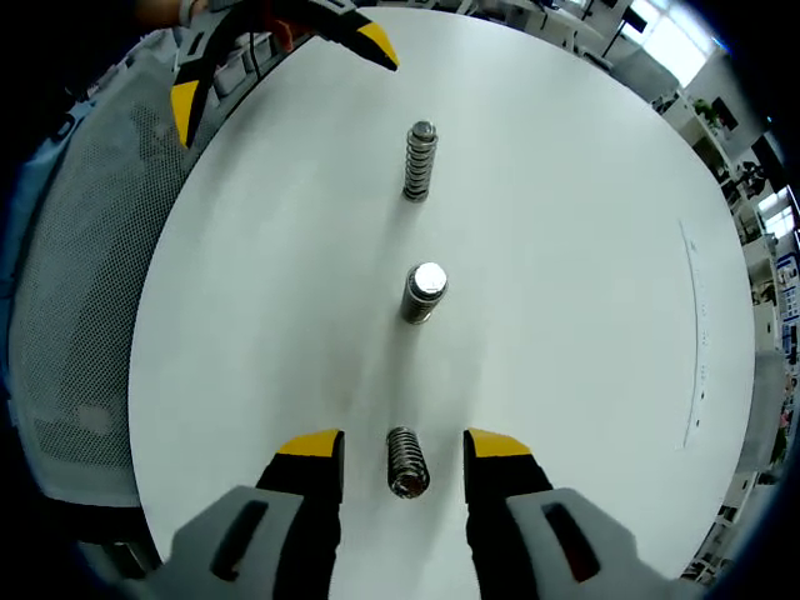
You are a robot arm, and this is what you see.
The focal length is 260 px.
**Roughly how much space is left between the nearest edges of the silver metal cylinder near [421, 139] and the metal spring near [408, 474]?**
approx. 138 mm

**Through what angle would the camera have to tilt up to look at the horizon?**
approx. 77°

